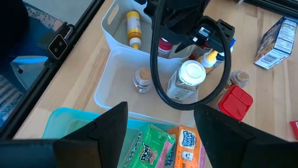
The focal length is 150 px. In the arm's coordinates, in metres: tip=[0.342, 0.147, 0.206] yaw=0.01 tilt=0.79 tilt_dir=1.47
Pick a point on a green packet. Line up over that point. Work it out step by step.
Green packet: at (149, 144)
Going straight down, the gripper lands at: (147, 128)
Error right in the picture ≈ 0.002 m
Error up in the picture ≈ -0.021 m
Picture right, in the arm's axes = (cos(yaw), sin(yaw)) = (cos(0.01), sin(0.01)) = (1.000, 0.010)
Picture up, in the arm's axes = (-sin(yaw), cos(yaw)) = (-0.010, 1.000)
Move = error right × picture right + error up × picture up = 0.002 × (1.000, 0.010) + (-0.021) × (-0.010, 1.000) = (0.002, -0.021) m
Target = tip + move = (0.342, 0.147) + (0.002, -0.021) = (0.344, 0.126) m
Length of the move = √(0.002² + (-0.021)²) = 0.021 m
Already lined up (within 0.02 m)? 0.021 ≥ 0.02, so no
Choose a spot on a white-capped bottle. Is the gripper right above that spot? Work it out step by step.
White-capped bottle: at (186, 81)
Going straight down, the gripper lands at: (147, 128)
Error right in the picture ≈ 0.066 m
Error up in the picture ≈ 0.079 m
Picture right, in the arm's axes = (cos(yaw), sin(yaw)) = (cos(0.01), sin(0.01)) = (1.000, 0.010)
Picture up, in the arm's axes = (-sin(yaw), cos(yaw)) = (-0.010, 1.000)
Move = error right × picture right + error up × picture up = 0.066 × (1.000, 0.010) + 0.079 × (-0.010, 1.000) = (0.065, 0.080) m
Target = tip + move = (0.342, 0.147) + (0.065, 0.080) = (0.407, 0.227) m
Length of the move = √(0.065² + 0.080²) = 0.103 m
Lined up (within 0.02 m)? 0.103 ≥ 0.02, so no
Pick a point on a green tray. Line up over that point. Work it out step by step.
Green tray: at (65, 126)
Going straight down, the gripper lands at: (147, 128)
Error right in the picture ≈ -0.147 m
Error up in the picture ≈ 0.015 m
Picture right, in the arm's axes = (cos(yaw), sin(yaw)) = (cos(0.01), sin(0.01)) = (1.000, 0.010)
Picture up, in the arm's axes = (-sin(yaw), cos(yaw)) = (-0.010, 1.000)
Move = error right × picture right + error up × picture up = -0.147 × (1.000, 0.010) + 0.015 × (-0.010, 1.000) = (-0.147, 0.014) m
Target = tip + move = (0.342, 0.147) + (-0.147, 0.014) = (0.195, 0.161) m
Length of the move = √((-0.147)² + 0.014²) = 0.148 m
Already lined up (within 0.02 m)? 0.148 ≥ 0.02, so no
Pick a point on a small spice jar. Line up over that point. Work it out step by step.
Small spice jar: at (142, 79)
Going straight down, the gripper lands at: (147, 128)
Error right in the picture ≈ -0.005 m
Error up in the picture ≈ 0.099 m
Picture right, in the arm's axes = (cos(yaw), sin(yaw)) = (cos(0.01), sin(0.01)) = (1.000, 0.010)
Picture up, in the arm's axes = (-sin(yaw), cos(yaw)) = (-0.010, 1.000)
Move = error right × picture right + error up × picture up = -0.005 × (1.000, 0.010) + 0.099 × (-0.010, 1.000) = (-0.006, 0.099) m
Target = tip + move = (0.342, 0.147) + (-0.006, 0.099) = (0.336, 0.246) m
Length of the move = √((-0.006)² + 0.099²) = 0.099 m
Already lined up (within 0.02 m)? 0.099 ≥ 0.02, so no
